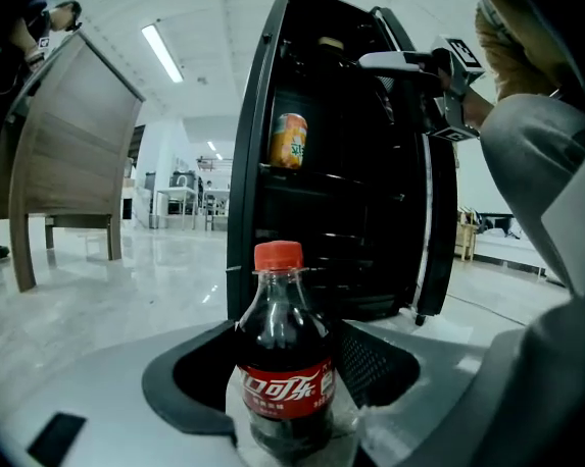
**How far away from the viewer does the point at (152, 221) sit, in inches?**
102.3 in

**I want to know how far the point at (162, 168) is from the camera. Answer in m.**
2.665 m

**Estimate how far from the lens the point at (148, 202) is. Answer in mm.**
2543 mm

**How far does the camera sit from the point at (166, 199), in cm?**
277.7 cm

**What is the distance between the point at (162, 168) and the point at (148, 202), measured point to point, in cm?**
81.1 cm

